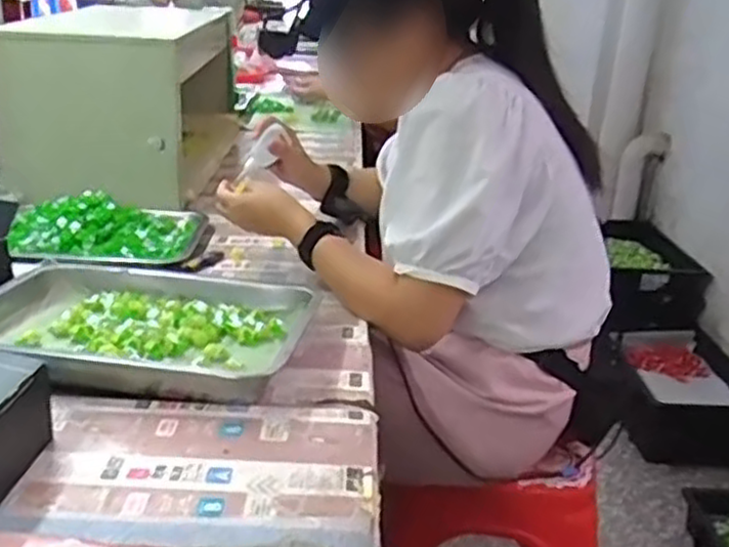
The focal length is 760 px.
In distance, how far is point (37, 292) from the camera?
893 mm

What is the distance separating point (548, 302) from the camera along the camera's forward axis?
37.07 inches

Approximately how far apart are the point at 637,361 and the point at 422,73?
1.294 meters

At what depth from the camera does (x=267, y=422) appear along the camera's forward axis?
2.190 feet

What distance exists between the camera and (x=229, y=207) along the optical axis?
0.975m

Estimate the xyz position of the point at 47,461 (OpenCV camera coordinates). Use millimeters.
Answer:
(-252, 150, 607)

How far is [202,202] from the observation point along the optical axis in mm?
1262

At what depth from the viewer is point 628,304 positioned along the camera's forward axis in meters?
1.957

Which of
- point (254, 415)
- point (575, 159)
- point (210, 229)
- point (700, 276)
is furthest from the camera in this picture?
point (700, 276)

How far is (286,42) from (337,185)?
0.992ft

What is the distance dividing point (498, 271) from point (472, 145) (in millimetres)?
151

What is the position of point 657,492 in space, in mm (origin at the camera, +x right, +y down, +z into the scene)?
(641, 477, 1700)

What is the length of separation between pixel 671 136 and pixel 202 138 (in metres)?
1.271

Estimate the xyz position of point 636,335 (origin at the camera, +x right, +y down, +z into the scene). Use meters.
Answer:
(0.696, 0.158, 1.974)

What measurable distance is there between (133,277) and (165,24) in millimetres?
867

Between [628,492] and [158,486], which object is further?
[628,492]

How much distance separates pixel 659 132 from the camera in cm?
204.7

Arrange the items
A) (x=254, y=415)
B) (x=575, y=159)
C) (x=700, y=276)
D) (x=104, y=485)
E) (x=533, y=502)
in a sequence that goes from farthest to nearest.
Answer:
1. (x=700, y=276)
2. (x=533, y=502)
3. (x=575, y=159)
4. (x=254, y=415)
5. (x=104, y=485)

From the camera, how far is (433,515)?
102.8cm

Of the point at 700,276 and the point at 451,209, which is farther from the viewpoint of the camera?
the point at 700,276

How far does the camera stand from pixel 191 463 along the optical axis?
61.2cm

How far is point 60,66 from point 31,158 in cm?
17.2

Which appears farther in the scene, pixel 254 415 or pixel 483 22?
pixel 483 22
